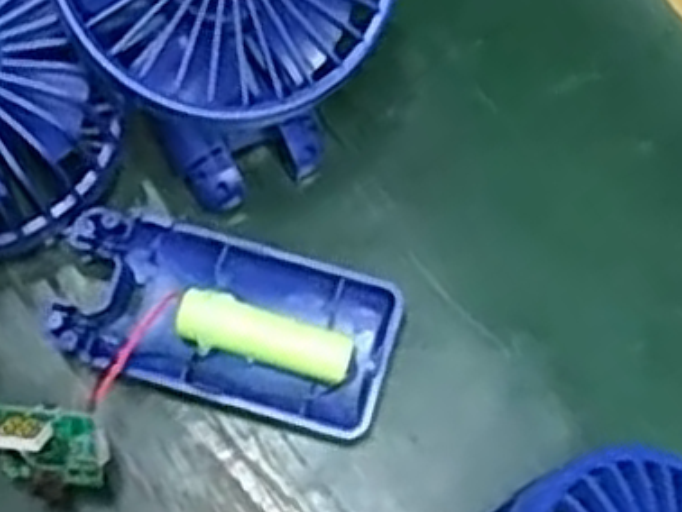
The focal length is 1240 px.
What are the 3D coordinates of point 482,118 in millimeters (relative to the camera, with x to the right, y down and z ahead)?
(42, -41, 372)

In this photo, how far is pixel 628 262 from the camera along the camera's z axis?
0.359 meters

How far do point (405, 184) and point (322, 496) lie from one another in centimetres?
9.4

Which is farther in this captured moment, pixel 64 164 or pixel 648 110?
pixel 648 110

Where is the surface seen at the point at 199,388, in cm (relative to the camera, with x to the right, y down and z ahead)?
(-3.8, 3.6, 33.4)

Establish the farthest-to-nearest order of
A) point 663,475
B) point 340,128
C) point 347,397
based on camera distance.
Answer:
point 340,128 → point 347,397 → point 663,475

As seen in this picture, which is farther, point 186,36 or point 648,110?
point 648,110

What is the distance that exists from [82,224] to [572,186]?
0.467ft

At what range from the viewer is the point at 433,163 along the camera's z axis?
36.7cm

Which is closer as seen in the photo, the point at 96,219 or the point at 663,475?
the point at 663,475

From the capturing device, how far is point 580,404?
346mm

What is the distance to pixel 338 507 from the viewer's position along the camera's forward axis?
33.7 cm

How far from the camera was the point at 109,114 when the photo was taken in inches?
13.59

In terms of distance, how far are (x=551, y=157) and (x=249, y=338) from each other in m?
0.105

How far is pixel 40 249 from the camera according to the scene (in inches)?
14.05

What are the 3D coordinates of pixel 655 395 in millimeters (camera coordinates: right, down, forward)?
(88, 39, 347)

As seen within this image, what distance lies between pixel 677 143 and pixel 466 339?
8.8cm

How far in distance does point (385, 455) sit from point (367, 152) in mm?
90

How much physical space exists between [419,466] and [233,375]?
0.057m

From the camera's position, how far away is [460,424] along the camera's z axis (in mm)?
345

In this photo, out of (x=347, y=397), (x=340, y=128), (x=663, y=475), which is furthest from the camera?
(x=340, y=128)

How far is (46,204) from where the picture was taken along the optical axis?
342mm

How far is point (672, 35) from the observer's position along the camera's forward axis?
14.95 inches
